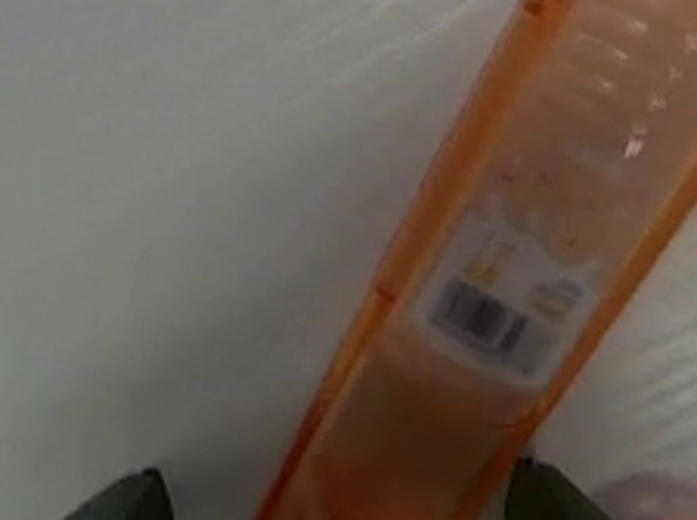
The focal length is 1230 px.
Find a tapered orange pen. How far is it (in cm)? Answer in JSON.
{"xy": [611, 100], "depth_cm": 12.7}
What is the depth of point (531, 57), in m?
0.129
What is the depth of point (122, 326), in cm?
15.0
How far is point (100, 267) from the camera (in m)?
0.148
